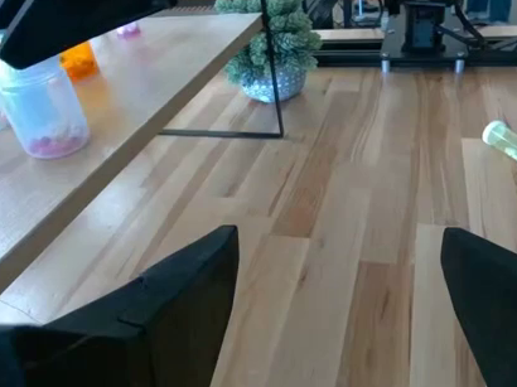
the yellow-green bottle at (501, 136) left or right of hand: Right
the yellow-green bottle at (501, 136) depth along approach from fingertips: 31.7 cm
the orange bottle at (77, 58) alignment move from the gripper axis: Left 19.1 cm, up 3.4 cm
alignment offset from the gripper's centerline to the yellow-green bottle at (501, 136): Right 18.6 cm, down 5.1 cm
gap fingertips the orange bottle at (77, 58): 29.8 cm
